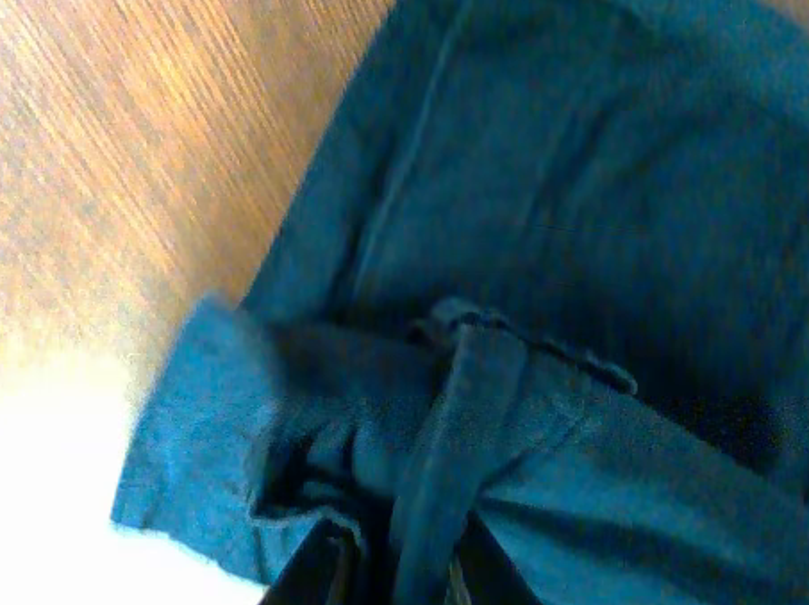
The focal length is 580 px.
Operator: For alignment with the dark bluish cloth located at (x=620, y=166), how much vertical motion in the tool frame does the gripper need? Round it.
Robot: Up: 4 cm
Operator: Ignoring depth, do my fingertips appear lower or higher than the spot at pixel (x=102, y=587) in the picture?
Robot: Higher
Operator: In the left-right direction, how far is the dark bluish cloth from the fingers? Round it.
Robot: Right: 7 cm
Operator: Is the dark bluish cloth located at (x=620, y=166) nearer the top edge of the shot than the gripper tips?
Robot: Yes
